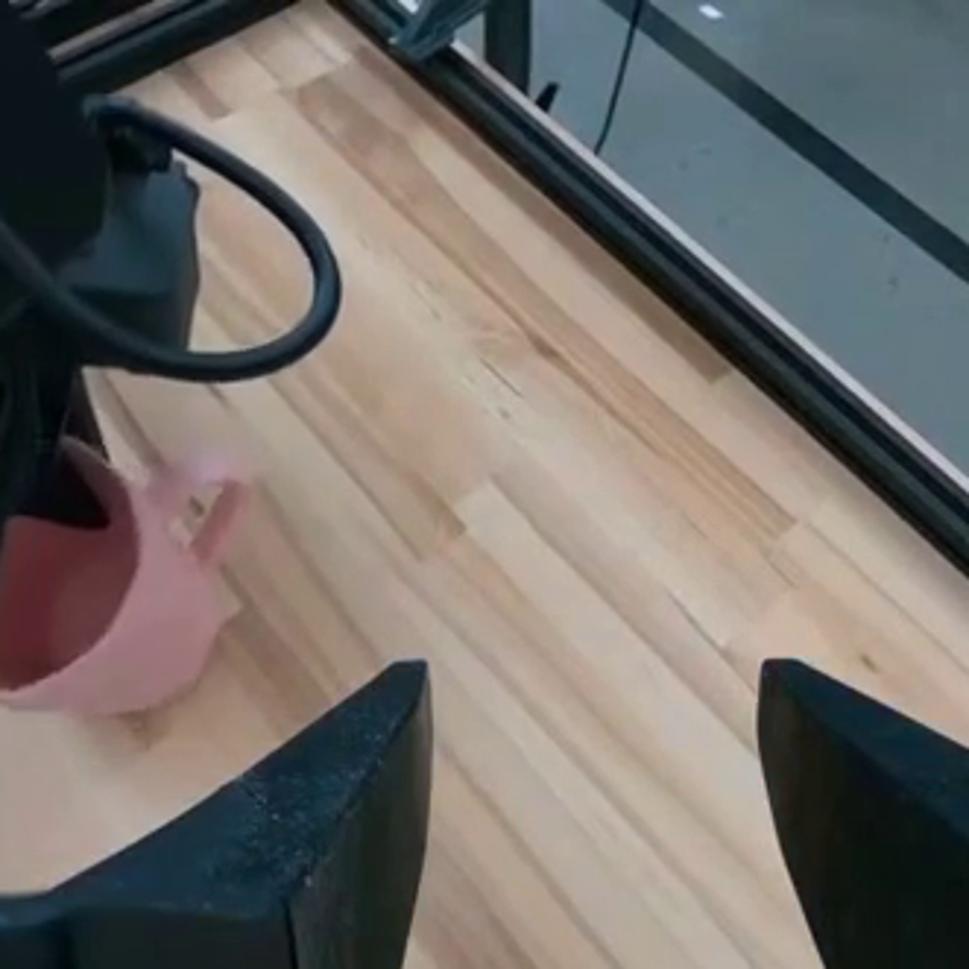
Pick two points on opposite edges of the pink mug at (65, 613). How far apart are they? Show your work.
Actual size ≈ 8.8 cm
Endpoints: (54, 710), (86, 445)
Size in pixels = √((86 - 54)² + (710 - 445)²) = 267 px
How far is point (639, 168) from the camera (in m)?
1.70
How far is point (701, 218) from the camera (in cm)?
164.9
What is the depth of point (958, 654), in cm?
40.6
